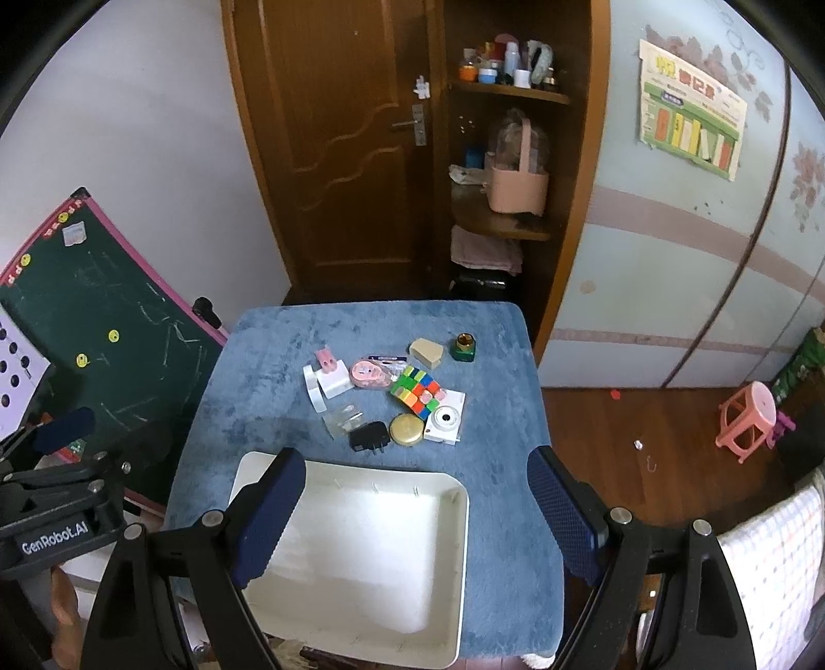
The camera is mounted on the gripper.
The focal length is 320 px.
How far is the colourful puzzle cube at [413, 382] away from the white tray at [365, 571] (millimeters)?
283 millimeters
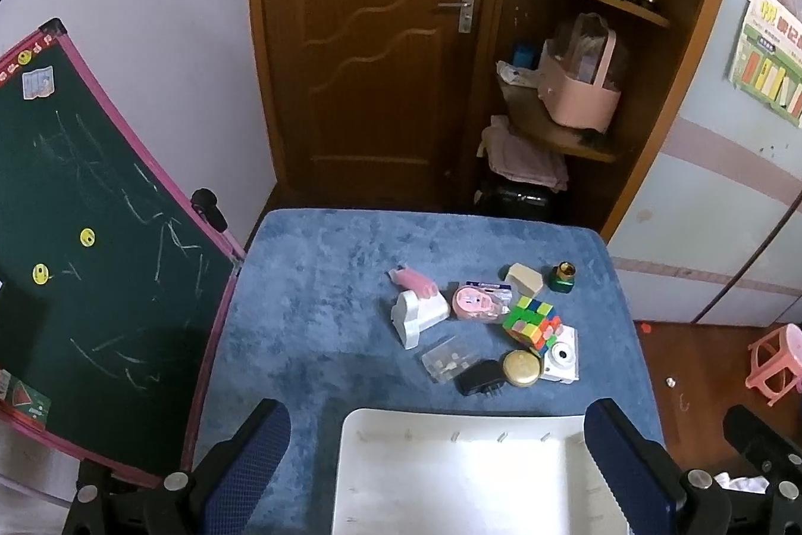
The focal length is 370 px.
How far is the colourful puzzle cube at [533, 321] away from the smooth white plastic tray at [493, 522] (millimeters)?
263 millimeters
